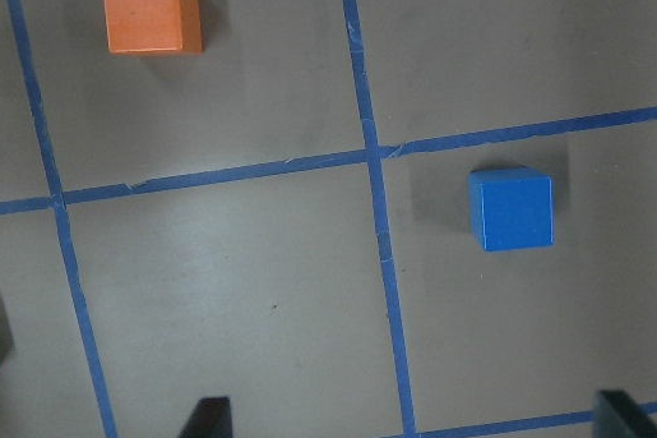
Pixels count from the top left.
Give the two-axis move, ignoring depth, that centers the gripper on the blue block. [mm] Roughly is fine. right: 87mm, up: 26mm
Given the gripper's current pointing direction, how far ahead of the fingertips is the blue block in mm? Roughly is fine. 249mm
